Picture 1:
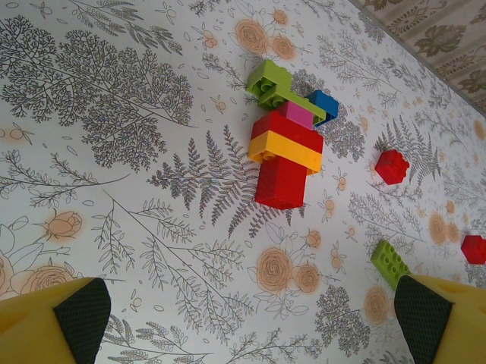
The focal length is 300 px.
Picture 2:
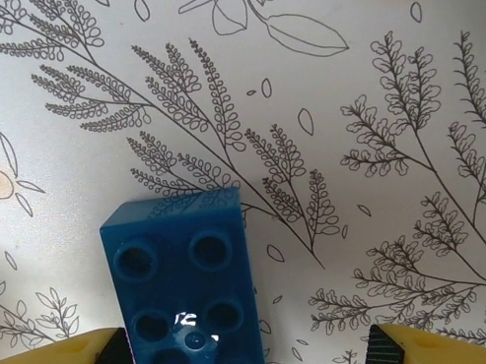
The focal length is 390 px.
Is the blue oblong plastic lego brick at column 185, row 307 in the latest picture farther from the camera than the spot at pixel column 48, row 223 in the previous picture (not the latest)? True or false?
False
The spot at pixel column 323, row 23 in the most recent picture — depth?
0.094 m
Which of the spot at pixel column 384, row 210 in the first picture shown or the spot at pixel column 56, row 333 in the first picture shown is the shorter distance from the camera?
The spot at pixel column 56, row 333 in the first picture shown
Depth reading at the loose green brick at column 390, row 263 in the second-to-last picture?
0.341 m
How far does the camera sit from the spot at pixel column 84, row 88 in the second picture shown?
0.095 m
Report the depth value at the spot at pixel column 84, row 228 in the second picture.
0.103 m
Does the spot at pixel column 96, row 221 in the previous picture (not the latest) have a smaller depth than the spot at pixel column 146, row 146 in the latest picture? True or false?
False
